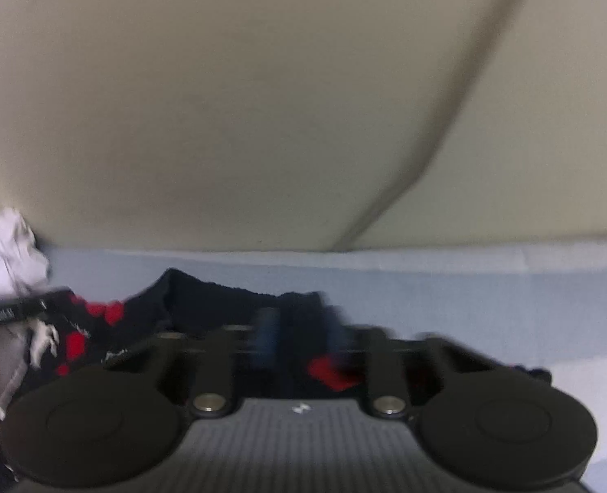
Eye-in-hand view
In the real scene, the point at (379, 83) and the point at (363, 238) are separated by 100 millimeters, point to point.
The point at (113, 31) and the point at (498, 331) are 303 millimeters apart.
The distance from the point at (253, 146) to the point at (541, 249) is 182 millimeters.
